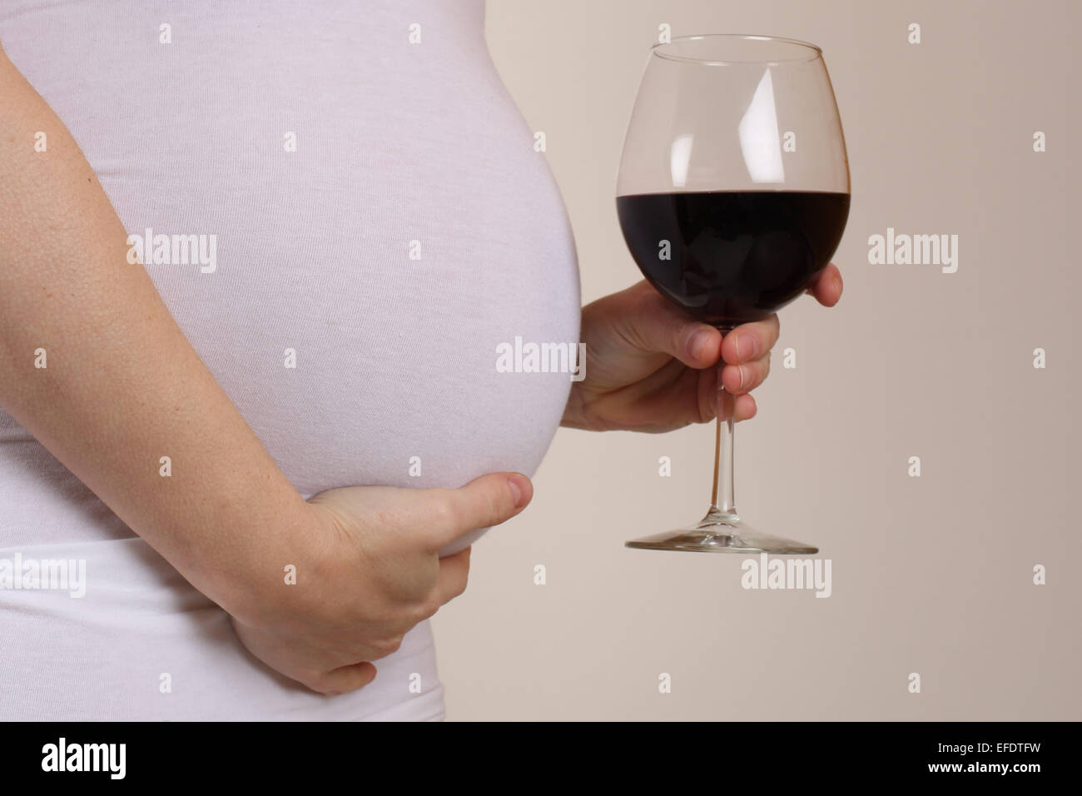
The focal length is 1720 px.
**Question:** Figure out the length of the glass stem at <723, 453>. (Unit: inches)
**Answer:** 3.2 inches

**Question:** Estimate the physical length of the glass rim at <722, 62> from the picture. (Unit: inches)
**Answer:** 2.9 inches

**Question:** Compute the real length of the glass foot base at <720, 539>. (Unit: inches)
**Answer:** 3.2 inches

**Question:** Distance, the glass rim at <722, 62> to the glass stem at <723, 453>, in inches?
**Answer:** 6.6 inches

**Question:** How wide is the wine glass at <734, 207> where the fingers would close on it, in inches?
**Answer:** 3.8 inches

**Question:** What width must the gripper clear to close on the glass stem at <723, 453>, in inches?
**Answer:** 0.3 inches

